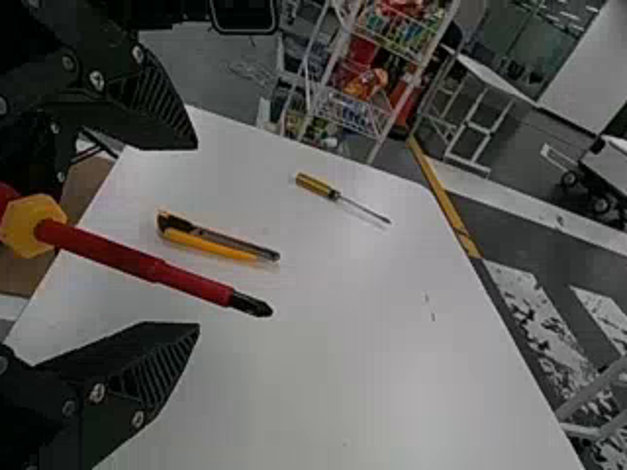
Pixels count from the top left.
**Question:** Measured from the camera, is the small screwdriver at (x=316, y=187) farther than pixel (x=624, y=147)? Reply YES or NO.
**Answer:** NO.

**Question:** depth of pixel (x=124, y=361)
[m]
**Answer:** 0.145

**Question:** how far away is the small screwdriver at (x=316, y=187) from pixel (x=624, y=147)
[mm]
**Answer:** 4452

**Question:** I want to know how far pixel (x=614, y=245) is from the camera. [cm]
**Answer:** 360.8

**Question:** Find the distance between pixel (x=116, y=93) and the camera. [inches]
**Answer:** 5.7

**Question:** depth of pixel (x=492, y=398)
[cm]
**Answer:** 50.5

